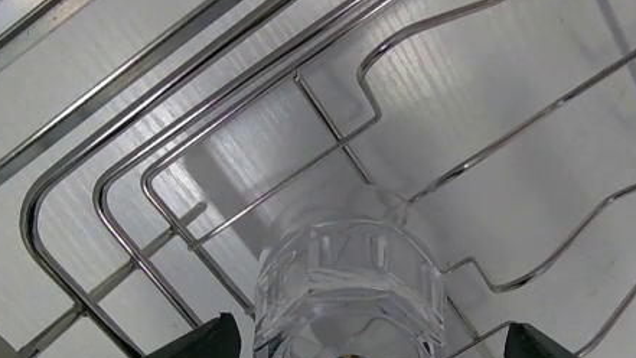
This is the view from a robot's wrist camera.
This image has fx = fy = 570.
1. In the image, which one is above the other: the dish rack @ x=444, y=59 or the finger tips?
The dish rack @ x=444, y=59
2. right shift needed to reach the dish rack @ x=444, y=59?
Yes
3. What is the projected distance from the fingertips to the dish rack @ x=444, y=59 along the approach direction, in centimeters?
10.7 cm
